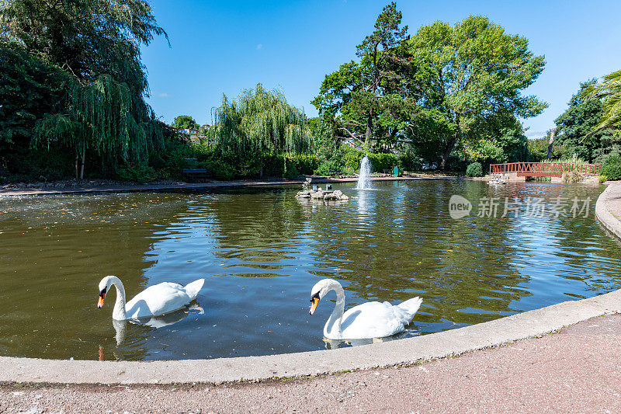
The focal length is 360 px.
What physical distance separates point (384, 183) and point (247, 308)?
1094 inches

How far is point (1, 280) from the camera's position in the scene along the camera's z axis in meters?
5.71

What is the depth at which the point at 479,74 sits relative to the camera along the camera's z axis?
43.9 m

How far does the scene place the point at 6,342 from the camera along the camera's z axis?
377 cm

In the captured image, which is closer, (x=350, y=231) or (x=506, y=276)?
(x=506, y=276)

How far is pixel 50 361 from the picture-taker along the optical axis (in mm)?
2971

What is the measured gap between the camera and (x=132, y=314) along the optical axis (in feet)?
14.4

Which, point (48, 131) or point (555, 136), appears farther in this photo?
point (555, 136)

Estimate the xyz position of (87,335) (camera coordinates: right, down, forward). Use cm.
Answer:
(-246, 142, 399)

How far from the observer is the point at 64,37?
2069 cm

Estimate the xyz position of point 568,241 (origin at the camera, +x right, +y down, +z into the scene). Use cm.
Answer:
(617, 82, 866)

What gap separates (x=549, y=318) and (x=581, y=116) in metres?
53.8

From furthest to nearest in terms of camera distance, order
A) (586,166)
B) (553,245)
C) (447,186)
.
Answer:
(586,166)
(447,186)
(553,245)

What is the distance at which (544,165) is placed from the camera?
39094mm

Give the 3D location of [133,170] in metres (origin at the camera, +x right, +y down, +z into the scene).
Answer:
(-11.38, -2.34, 23.27)

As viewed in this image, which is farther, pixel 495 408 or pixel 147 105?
pixel 147 105

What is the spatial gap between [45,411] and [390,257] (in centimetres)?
589

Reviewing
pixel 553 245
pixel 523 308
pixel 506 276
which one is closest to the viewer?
pixel 523 308

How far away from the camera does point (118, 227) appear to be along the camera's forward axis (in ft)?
32.7

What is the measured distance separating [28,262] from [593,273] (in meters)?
10.0

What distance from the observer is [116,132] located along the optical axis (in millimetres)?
19859

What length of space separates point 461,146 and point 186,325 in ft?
164

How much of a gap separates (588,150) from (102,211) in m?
52.9
